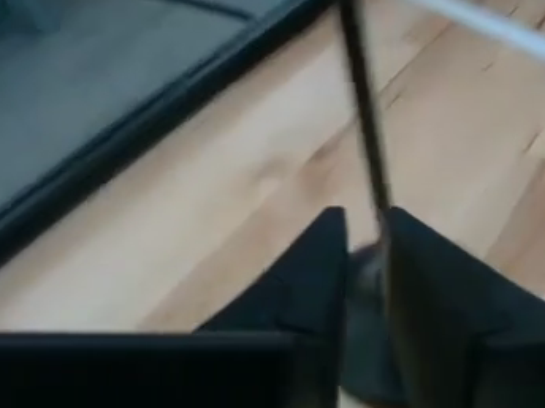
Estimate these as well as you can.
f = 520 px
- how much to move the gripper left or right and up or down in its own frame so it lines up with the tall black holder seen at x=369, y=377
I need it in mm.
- It's 7 millimetres to the right and 78 millimetres down in the gripper's frame.
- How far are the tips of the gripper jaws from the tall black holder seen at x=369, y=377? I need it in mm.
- Looks like 87 millimetres.
